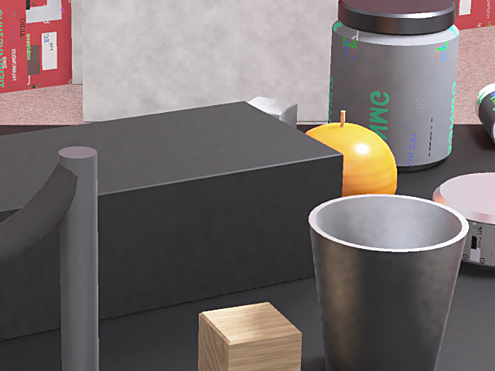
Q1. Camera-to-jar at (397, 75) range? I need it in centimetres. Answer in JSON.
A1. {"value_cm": 112.9}

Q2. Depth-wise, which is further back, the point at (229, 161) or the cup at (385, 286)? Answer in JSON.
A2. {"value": "point at (229, 161)"}

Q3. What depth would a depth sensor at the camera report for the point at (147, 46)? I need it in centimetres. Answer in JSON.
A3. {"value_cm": 401.0}

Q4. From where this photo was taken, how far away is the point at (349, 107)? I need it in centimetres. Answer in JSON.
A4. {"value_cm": 115.1}

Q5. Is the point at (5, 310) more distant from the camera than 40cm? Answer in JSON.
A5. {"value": true}

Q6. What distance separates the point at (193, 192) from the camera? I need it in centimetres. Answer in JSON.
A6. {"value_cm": 91.9}

